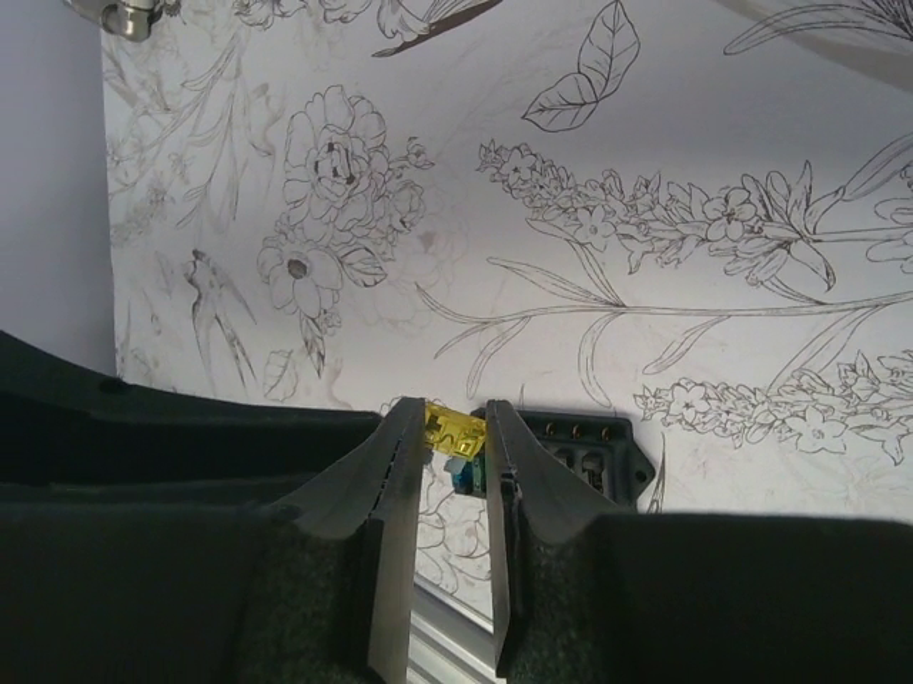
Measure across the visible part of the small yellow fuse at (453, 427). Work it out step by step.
True size ≈ 1.2 cm
Edge pixels: (445, 454), (459, 412)
Size in pixels = √((459 − 445)² + (454 − 412)²) = 44 px
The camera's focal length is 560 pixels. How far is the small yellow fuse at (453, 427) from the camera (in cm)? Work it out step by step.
Distance = focal length × true size / size in pixels = 560 × 1.2 / 44 = 15.3 cm
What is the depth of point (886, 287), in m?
0.21
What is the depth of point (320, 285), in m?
0.40
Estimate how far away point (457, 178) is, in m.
0.32
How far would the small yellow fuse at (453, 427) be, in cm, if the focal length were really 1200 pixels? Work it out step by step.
Distance = focal length × true size / size in pixels = 1200 × 1.2 / 44 = 32.7 cm
